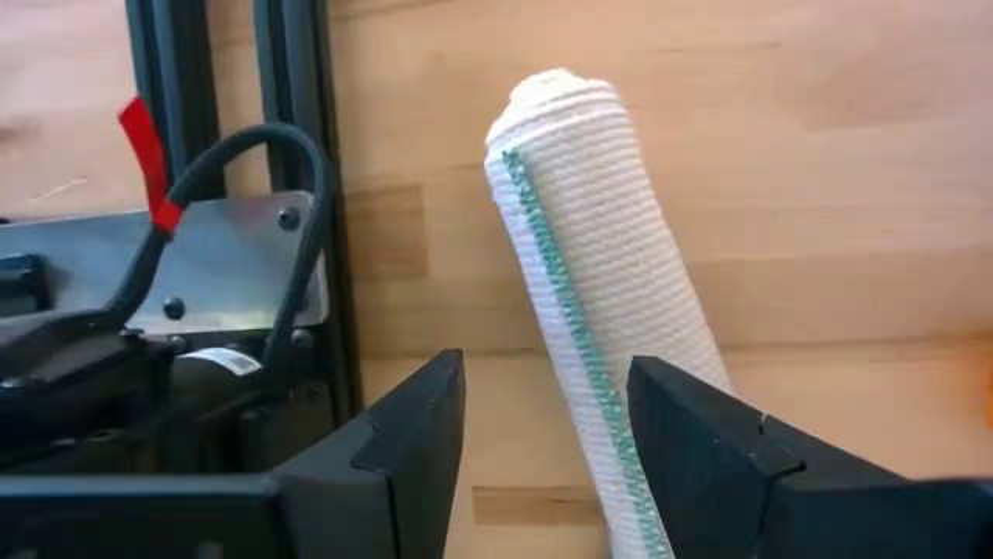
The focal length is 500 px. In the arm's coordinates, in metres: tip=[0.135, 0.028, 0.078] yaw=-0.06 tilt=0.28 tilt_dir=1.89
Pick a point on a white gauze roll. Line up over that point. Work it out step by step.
White gauze roll: at (560, 138)
Spot straight below the gripper: (550, 332)
Gap right in the image: about 0.004 m
Gap up in the image: about 0.057 m
Image right, in the arm's axes = (cos(yaw), sin(yaw)) = (cos(-0.06), sin(-0.06)) = (0.998, -0.060)
Image up, in the arm's axes = (-sin(yaw), cos(yaw)) = (0.060, 0.998)
Move = gap right * image right + gap up * image up = 0.004 * (0.998, -0.060) + 0.057 * (0.060, 0.998) = (0.007, 0.057) m
New position = tip + move = (0.135, 0.028) + (0.007, 0.057) = (0.142, 0.085) m
Length of the move = sqrt(0.007^2 + 0.057^2) = 0.057 m
Lined up to begin with (within 0.02 m)? 0.057 >= 0.02, so no
